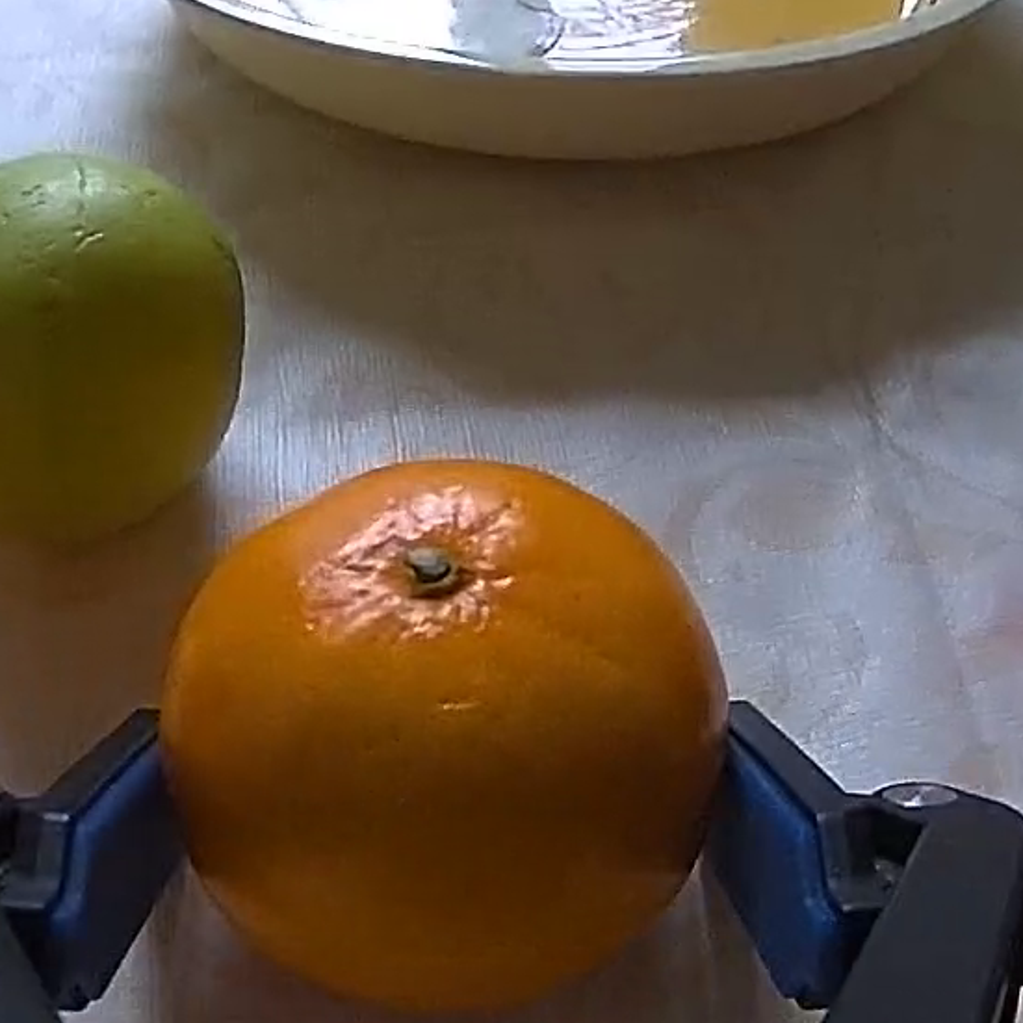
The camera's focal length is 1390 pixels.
- If the image were mirrored left-to-right, which side would the green fruit located at <54, 344> be on relative to the large orange located at <444, 725>, left or right?
- Right
- To drag the large orange located at <444, 725> away from the green fruit located at <54, 344>, should I pull it leftward in the picture?
- No
